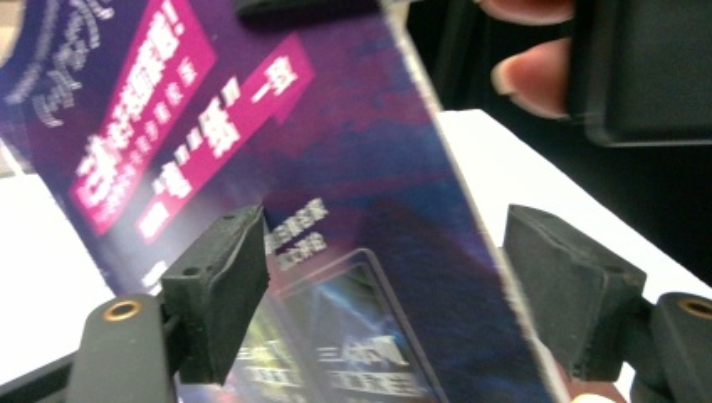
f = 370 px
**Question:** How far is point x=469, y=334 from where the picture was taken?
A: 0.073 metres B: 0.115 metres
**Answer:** A

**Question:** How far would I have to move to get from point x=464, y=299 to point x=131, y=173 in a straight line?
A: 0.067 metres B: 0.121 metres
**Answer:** B

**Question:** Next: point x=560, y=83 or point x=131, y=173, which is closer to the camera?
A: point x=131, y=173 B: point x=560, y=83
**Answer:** B

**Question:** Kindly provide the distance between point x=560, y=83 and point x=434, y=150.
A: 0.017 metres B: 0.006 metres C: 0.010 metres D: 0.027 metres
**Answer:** D

